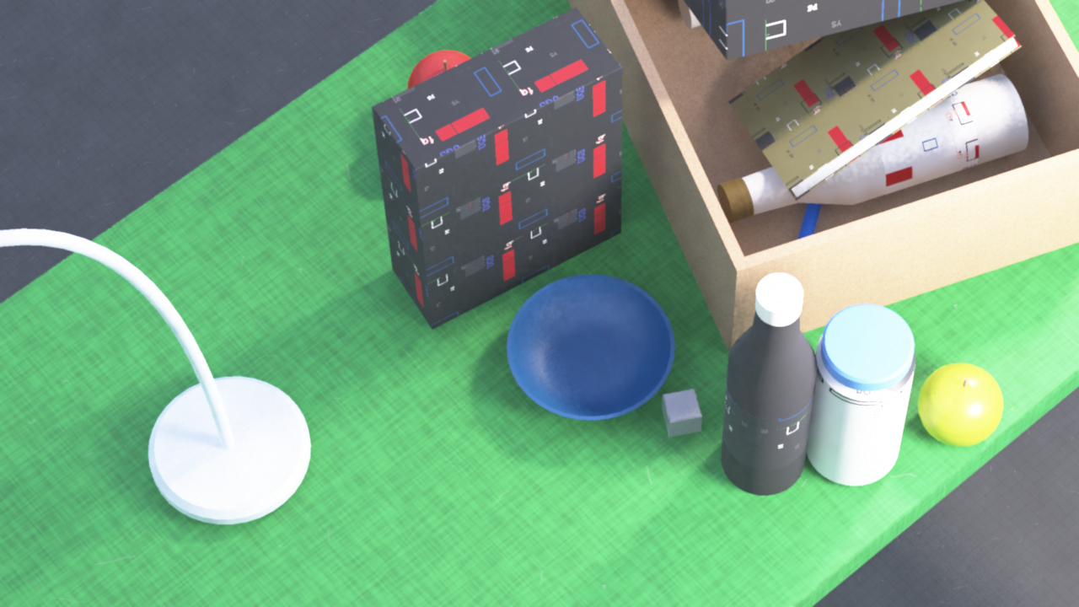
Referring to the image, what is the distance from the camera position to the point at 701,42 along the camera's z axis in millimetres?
2186

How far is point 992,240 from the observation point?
80.27 inches

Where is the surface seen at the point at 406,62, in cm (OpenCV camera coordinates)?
(-10.4, -18.8, 218.6)

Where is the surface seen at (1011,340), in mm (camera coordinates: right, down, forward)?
(345, 27, 2048)

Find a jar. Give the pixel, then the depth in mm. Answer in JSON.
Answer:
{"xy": [861, 394], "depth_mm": 1874}

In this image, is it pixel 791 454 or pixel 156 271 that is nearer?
pixel 791 454

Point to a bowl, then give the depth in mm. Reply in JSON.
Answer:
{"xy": [590, 346], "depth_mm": 2048}

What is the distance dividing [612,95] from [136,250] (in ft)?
1.322

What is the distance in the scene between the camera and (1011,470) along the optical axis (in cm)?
268.7

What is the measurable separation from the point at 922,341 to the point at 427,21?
47.2cm

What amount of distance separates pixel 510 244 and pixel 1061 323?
409 millimetres

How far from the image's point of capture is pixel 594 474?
199.9 cm

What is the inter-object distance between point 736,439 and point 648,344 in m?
0.136

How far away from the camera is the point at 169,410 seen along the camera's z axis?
201.2 centimetres

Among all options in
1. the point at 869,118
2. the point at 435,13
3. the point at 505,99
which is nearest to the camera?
the point at 505,99

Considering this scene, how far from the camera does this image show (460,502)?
1990 millimetres

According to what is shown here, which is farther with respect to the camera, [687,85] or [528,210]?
[687,85]

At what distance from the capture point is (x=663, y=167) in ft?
6.776

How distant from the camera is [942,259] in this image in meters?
2.035
